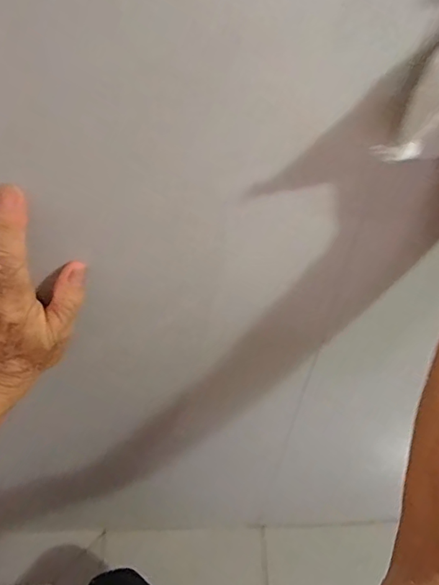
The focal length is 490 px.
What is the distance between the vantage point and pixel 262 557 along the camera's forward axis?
0.804m

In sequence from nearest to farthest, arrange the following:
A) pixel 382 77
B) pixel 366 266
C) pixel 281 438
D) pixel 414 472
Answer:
pixel 382 77, pixel 414 472, pixel 366 266, pixel 281 438

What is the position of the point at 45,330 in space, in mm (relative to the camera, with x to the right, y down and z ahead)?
(-114, 25, 323)

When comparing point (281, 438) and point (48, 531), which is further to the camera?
point (48, 531)

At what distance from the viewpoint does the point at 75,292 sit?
0.315 meters

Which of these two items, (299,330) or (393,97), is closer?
(393,97)

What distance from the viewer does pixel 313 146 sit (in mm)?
251

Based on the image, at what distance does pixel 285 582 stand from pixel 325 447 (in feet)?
0.725

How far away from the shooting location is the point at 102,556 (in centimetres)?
80.8

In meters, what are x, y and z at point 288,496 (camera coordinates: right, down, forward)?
(0.118, 0.348, 0.827)

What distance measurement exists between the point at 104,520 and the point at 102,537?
2.7 cm

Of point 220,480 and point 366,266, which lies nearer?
point 366,266

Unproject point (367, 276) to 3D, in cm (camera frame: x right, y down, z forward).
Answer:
(10.2, -1.1, 33.4)

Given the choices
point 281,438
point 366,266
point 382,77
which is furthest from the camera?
point 281,438

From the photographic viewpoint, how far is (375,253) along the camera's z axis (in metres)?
0.315

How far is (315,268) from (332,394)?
0.567m

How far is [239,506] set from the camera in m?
0.847

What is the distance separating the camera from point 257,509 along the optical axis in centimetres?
83.7

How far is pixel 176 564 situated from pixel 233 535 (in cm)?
10.8

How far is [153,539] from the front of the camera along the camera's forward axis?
833 millimetres

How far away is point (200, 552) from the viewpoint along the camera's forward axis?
0.828m

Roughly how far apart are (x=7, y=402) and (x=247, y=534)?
0.620 metres

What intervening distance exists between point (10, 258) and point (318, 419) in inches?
26.43
